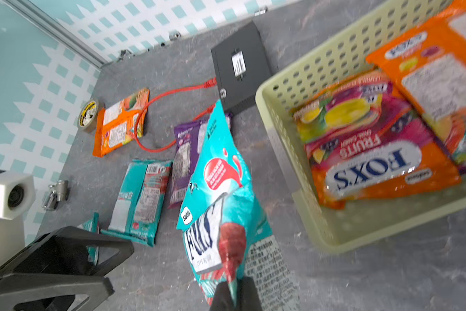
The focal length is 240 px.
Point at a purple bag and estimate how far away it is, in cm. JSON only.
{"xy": [189, 132], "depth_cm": 44.7}
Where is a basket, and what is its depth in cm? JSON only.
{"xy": [371, 219], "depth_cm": 27.5}
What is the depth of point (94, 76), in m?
0.84
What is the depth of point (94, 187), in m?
0.59
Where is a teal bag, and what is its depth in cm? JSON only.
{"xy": [135, 216], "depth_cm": 44.9}
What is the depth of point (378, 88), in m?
0.29
